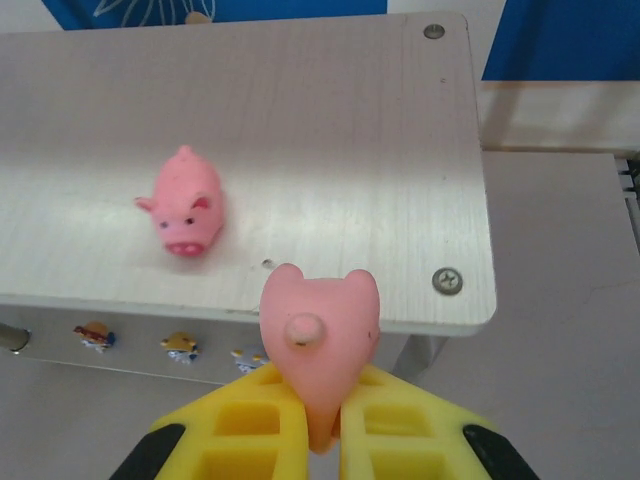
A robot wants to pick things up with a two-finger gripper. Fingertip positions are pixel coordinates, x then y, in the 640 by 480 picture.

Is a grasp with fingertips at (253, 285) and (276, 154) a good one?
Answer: No

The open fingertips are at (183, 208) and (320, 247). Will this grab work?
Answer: No

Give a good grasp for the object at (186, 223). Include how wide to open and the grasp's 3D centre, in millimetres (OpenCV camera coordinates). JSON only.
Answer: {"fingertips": [[164, 268], [218, 154]], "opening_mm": 65, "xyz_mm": [-60, -16, 189]}

